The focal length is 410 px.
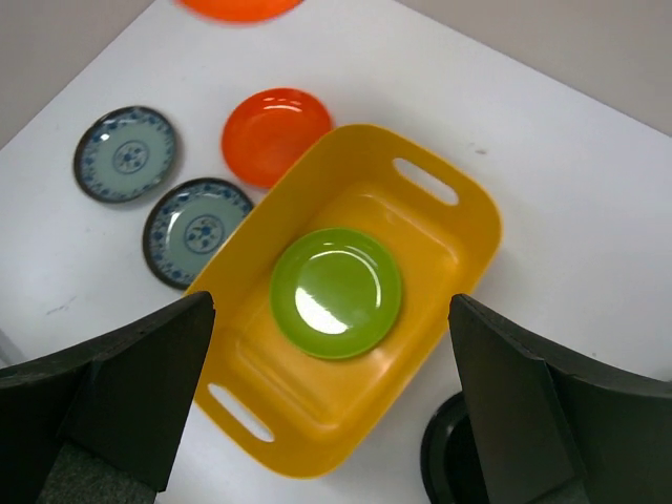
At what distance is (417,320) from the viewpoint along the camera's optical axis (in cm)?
46.1

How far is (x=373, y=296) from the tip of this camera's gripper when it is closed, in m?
0.323

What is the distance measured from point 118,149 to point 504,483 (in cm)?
63.0

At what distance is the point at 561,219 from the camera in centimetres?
48.2

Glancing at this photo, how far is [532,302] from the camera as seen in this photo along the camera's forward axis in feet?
1.501

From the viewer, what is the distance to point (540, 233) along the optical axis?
0.480 m

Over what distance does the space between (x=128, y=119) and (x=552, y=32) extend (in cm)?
57.1

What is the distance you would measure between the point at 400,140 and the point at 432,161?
0.124 feet

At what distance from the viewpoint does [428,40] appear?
58.0 cm

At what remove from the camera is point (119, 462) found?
0.089 meters

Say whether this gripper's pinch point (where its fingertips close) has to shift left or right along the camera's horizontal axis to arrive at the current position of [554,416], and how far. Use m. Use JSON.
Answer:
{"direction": "right", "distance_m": 0.044}

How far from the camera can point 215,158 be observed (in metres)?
0.559

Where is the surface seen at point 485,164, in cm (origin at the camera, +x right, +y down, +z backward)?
(17.6, -10.6, -51.4)

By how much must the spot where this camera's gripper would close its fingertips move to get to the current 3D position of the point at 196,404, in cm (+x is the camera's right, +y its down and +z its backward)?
(-12.3, 11.6, -20.7)

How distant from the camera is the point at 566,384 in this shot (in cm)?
7.1

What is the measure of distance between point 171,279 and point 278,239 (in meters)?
0.151

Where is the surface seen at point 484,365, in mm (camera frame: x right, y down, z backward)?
(38, 32, -111)

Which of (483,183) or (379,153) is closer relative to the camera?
(379,153)

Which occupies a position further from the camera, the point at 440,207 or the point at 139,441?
the point at 440,207

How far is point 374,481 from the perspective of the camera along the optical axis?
0.421 m

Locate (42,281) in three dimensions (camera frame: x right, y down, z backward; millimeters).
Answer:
(-396, 43, -532)

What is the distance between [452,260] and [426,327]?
0.275 feet

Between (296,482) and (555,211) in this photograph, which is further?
(555,211)

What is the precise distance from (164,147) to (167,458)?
53.5 cm

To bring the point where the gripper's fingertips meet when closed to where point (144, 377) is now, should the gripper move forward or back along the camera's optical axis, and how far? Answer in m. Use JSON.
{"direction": "back", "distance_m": 0.050}

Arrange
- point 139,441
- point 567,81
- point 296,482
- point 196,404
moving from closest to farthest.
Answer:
point 139,441
point 196,404
point 296,482
point 567,81

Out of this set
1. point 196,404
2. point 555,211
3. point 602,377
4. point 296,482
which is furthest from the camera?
point 555,211
